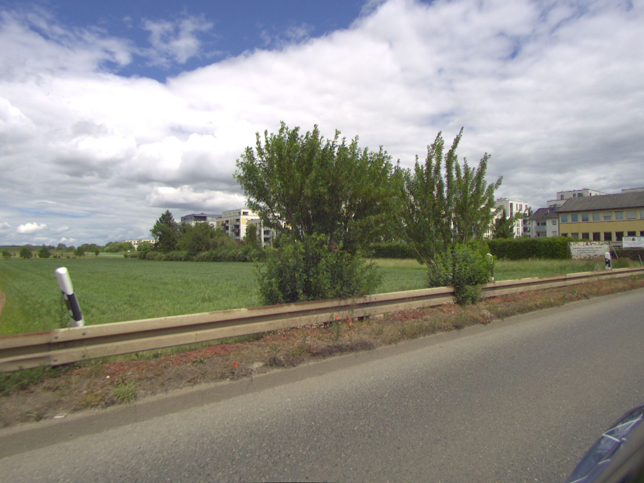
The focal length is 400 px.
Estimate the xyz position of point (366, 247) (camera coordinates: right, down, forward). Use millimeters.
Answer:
(719, 97, 6690)

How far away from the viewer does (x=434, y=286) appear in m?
7.14

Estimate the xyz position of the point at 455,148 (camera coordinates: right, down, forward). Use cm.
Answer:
(279, -190, 861)

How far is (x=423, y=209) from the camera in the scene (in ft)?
30.0

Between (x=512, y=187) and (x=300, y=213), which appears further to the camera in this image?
(x=512, y=187)

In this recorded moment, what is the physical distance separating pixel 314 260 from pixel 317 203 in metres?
0.83

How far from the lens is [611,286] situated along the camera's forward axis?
11583mm

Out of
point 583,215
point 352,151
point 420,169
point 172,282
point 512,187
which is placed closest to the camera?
point 352,151

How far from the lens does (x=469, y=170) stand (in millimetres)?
8238

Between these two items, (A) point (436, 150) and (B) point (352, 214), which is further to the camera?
(A) point (436, 150)

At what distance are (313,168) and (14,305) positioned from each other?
21.2 meters

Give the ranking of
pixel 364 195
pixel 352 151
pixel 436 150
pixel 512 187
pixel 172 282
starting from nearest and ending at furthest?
pixel 364 195, pixel 352 151, pixel 436 150, pixel 512 187, pixel 172 282

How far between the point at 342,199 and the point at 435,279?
9.38 ft

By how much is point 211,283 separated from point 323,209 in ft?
69.5

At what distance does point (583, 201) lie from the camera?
74262 millimetres

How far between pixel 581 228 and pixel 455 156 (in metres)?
76.0

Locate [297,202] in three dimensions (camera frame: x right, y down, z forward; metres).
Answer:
(-0.37, -0.56, 5.94)

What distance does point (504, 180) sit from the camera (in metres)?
8.78

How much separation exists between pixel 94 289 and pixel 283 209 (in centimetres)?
2332

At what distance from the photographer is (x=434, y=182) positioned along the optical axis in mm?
9446

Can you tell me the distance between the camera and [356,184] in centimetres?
584

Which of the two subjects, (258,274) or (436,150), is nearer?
(258,274)

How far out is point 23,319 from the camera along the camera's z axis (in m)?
15.0
